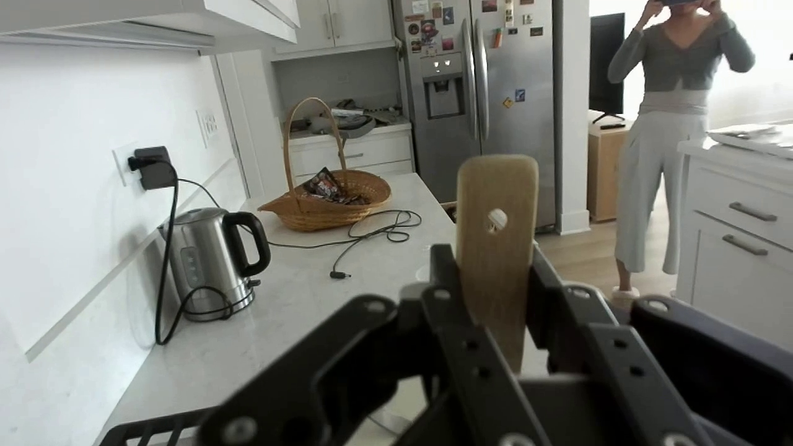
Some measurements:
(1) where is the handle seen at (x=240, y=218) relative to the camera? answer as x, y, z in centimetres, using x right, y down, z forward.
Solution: (-29.7, -0.9, 84.9)
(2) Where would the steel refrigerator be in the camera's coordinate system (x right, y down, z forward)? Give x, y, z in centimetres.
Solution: (44.7, -101.5, 261.6)
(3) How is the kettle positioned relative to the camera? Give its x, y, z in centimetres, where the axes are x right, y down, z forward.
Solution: (-34.0, 8.5, 82.8)
